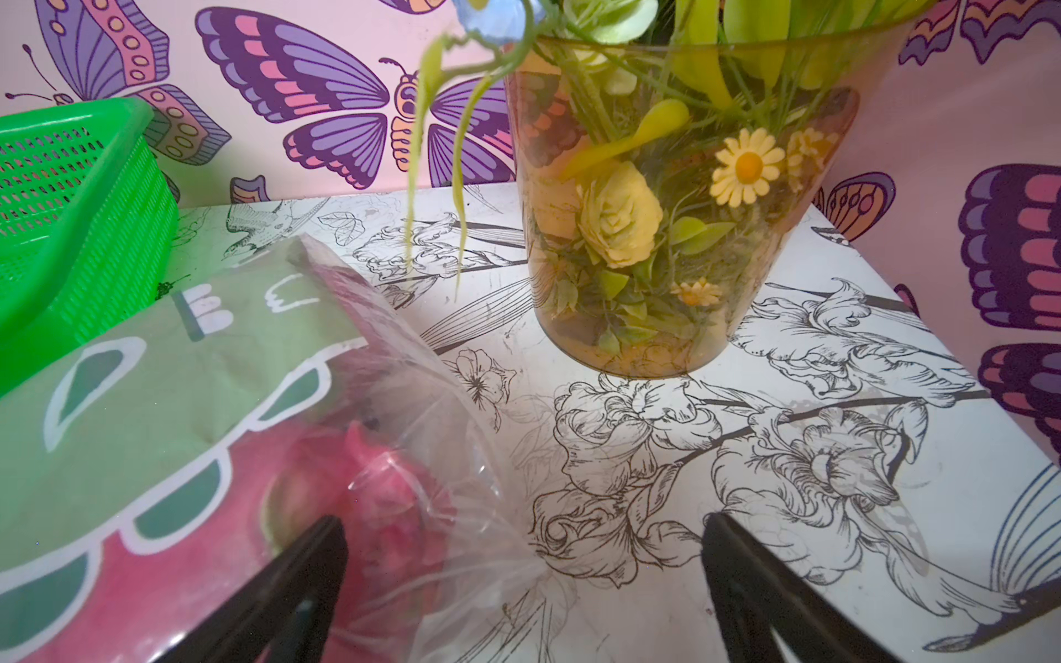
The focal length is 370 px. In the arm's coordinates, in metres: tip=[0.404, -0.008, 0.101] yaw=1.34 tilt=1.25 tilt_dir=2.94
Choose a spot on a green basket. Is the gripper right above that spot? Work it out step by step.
Green basket: pixel (86, 201)
Going straight down, the gripper lands at: (538, 614)
Error right in the image ≈ -0.275 m
Error up in the image ≈ 0.181 m
Image right, in the arm's axes = (cos(yaw), sin(yaw)) = (cos(1.34), sin(1.34)) = (0.229, 0.973)
Image up, in the arm's axes = (-sin(yaw), cos(yaw)) = (-0.973, 0.229)
Move = error right · image right + error up · image up = -0.275 · (0.229, 0.973) + 0.181 · (-0.973, 0.229) = (-0.239, -0.226) m
Target = tip + move = (0.404, -0.008) + (-0.239, -0.226) = (0.165, -0.234) m
Length of the move = √((-0.239)² + (-0.226)²) = 0.329 m
Lined up (within 0.02 m)? 0.329 ≥ 0.02, so no
